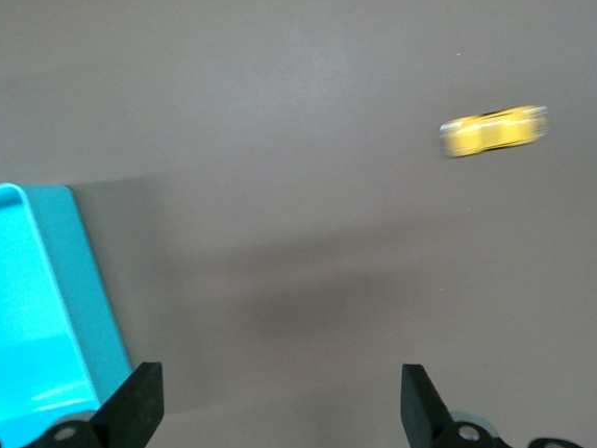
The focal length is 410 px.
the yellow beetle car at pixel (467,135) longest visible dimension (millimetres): 134
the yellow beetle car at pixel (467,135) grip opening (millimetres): 45
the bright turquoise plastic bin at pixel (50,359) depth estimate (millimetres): 562
